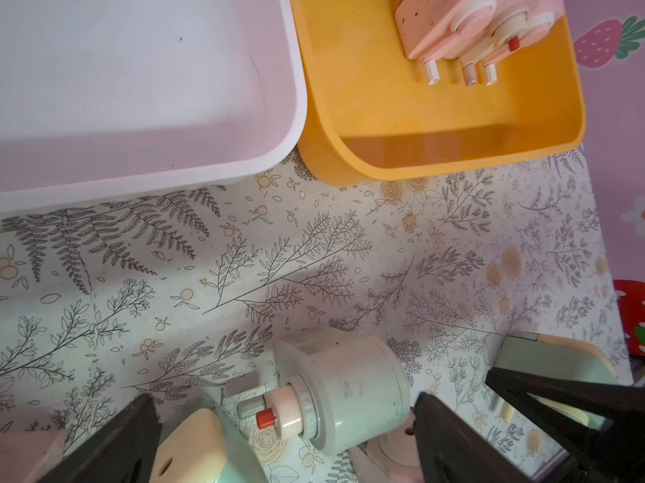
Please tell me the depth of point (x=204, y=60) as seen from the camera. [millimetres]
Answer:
around 212 mm
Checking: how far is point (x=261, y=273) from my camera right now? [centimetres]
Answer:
around 21.7 cm
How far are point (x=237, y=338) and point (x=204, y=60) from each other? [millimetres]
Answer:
around 211 mm
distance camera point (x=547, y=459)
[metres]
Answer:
around 0.357 m
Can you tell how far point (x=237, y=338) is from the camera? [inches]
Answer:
around 8.0 in
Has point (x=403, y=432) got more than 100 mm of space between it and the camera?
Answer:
yes
